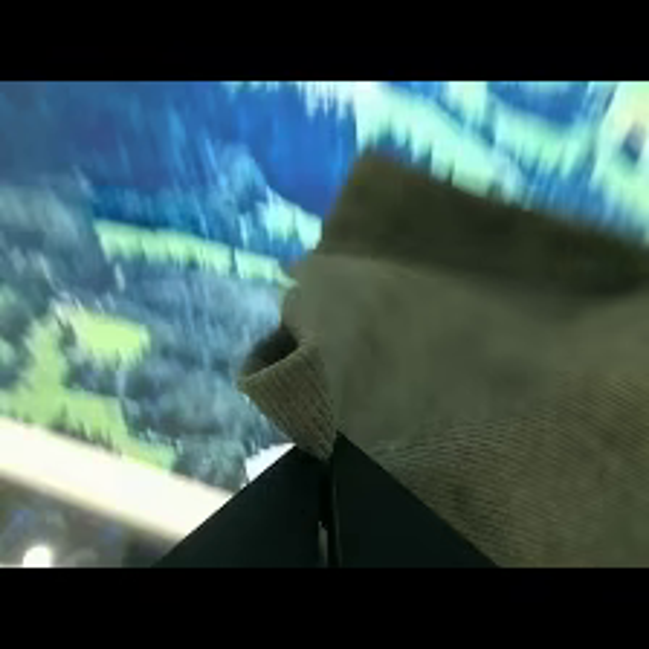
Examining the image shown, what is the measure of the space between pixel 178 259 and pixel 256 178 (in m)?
0.057

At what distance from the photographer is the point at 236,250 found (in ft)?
1.127

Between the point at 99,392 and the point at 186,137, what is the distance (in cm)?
13.9

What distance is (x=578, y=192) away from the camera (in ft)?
1.017

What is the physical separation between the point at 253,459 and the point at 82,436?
0.094 meters

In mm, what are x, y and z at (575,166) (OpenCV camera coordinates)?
(120, -75, 309)

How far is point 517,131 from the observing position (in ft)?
1.029

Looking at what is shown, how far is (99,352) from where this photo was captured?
0.363 meters

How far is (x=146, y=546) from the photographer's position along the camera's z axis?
36.4cm

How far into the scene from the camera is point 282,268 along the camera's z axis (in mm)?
340

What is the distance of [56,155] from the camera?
0.360m

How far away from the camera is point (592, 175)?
30.8 centimetres

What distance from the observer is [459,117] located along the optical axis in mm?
319

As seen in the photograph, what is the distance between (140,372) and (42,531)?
10.5 centimetres

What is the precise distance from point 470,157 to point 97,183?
0.611 ft

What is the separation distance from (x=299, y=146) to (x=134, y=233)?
9.5 centimetres

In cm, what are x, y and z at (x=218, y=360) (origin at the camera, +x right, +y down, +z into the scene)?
(-4.3, 1.3, 35.0)

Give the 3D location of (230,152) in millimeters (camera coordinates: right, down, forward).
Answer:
(-36, -90, 342)
